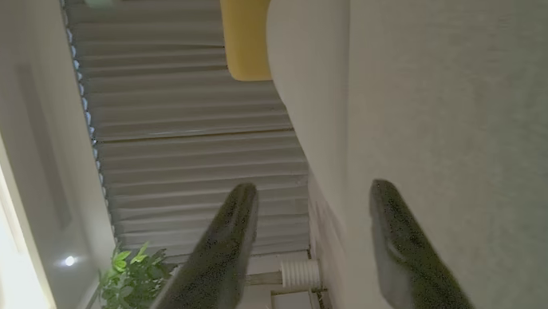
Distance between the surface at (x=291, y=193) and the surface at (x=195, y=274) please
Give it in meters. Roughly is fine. about 4.1 m
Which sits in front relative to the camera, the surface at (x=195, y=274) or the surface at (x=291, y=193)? the surface at (x=195, y=274)
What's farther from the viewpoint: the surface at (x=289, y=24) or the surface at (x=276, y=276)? the surface at (x=276, y=276)
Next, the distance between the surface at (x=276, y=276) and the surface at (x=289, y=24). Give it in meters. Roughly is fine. about 3.0 m
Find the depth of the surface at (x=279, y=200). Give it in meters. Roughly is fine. about 4.2 m
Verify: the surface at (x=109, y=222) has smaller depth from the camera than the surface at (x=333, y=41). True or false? false
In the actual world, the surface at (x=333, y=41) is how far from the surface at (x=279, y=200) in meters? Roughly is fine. about 3.6 m
